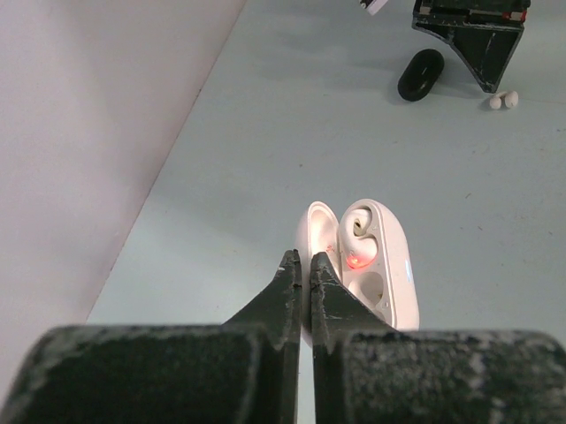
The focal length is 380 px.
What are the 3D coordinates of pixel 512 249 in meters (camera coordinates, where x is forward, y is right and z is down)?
(0.354, 0.225, 0.037)

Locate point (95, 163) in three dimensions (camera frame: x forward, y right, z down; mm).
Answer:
(579, -272, -70)

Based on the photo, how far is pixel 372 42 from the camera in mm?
502

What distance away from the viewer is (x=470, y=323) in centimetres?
35.5

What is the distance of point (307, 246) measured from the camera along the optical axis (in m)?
0.15

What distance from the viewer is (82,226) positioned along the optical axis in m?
0.59

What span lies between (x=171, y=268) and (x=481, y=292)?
0.42m

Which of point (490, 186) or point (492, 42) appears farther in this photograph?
point (490, 186)

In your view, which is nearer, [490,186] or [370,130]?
[490,186]

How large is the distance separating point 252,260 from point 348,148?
0.19 metres

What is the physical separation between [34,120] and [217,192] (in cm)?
24.4

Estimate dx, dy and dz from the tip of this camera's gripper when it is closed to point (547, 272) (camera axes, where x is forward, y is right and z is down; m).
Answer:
(0.185, 0.237, 0.037)

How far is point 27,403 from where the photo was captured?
0.107ft

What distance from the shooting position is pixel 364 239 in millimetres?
150

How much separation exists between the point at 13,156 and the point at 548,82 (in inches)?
24.86

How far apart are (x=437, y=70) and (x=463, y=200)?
6.20 inches

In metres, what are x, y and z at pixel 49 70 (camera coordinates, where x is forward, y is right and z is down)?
(0.497, -0.290, -0.177)

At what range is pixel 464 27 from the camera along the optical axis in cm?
34.1

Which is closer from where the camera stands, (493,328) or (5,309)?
(493,328)

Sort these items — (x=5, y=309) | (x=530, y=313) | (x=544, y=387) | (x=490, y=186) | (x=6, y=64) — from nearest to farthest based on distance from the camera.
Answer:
(x=544, y=387), (x=530, y=313), (x=490, y=186), (x=6, y=64), (x=5, y=309)

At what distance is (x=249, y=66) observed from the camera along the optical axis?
608mm

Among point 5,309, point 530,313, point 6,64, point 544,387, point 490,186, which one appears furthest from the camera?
point 5,309

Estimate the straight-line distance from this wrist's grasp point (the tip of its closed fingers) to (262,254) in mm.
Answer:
354

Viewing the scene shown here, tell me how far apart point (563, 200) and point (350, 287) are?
314 mm

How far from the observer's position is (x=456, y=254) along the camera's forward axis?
1.242ft

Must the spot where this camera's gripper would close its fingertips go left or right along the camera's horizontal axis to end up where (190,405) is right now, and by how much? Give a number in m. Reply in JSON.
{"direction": "left", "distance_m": 0.018}

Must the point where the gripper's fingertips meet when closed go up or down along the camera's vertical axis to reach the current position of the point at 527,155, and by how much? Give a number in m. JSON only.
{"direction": "up", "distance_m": 0.077}
